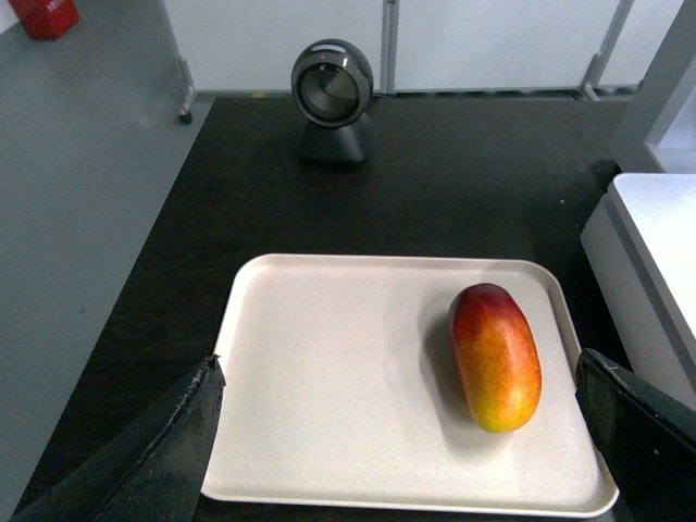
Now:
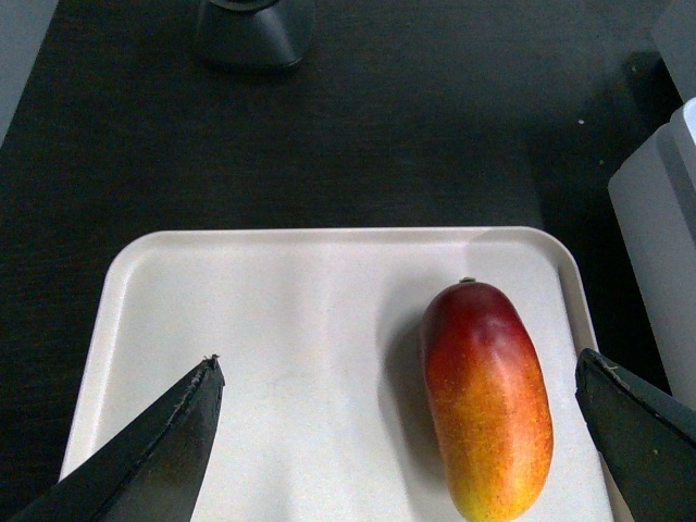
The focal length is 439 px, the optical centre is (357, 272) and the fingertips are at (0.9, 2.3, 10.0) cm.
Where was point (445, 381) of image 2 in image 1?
[466, 333]
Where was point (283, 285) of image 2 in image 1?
[352, 291]
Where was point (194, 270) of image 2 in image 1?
[291, 279]
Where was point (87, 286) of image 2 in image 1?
[218, 288]
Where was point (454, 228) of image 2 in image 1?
[472, 260]
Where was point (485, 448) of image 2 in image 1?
[493, 371]
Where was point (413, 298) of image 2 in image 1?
[444, 304]
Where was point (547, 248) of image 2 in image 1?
[539, 276]
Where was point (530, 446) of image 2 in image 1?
[523, 370]
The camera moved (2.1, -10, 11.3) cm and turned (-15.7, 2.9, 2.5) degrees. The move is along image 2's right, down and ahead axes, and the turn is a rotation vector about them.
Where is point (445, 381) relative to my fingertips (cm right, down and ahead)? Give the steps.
Match in image 1: (466, 333)
Lens distortion: small
Without the rotation = (466, 333) rotated by (15.7, -2.9, -2.5) degrees = (443, 208)
Disparity in y = 208 - 381 = -173 px
Pixels from centre = 208 - 272 = -64 px
Depth = (focal length * move down - pixels from centre * move ahead) / disparity = (439 * (-10) - (-64) * 11.3) / (-173) = (-4390 - (-723.2)) / (-173) = -3666.8 / (-173) = 21.2 cm
Right of the camera = (x - centre x) * depth / focal length = (445 - 357) * 21.2 / 439 = 4.2 cm
Down from the camera = (y - centre y) * depth / focal length = (381 - 272) * 21.2 / 439 = 5.3 cm
Offset = (right, down, depth) - fingertips = (4.2, 5.3, 21.2) - (0.9, 2.3, 10.0) = (3.3, 3.0, 11.2) cm
Between the fingers? no
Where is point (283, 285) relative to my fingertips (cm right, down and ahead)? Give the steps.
Match in image 1: (352, 291)
Lens distortion: small
Without the rotation = (352, 291) rotated by (15.7, -2.9, -2.5) degrees = (327, 169)
Disparity in y = 169 - 285 = -116 px
Pixels from centre = 169 - 272 = -103 px
Depth = (focal length * move down - pixels from centre * move ahead) / disparity = (439 * (-10) - (-103) * 11.3) / (-116) = (-4390 - (-1163.9)) / (-116) = -3226.1 / (-116) = 27.8 cm
Right of the camera = (x - centre x) * depth / focal length = (283 - 357) * 27.8 / 439 = -4.7 cm
Down from the camera = (y - centre y) * depth / focal length = (285 - 272) * 27.8 / 439 = 0.8 cm
Offset = (right, down, depth) - fingertips = (-4.7, 0.8, 27.8) - (0.9, 2.3, 10.0) = (-5.6, -1.5, 17.8) cm
Between the fingers? no
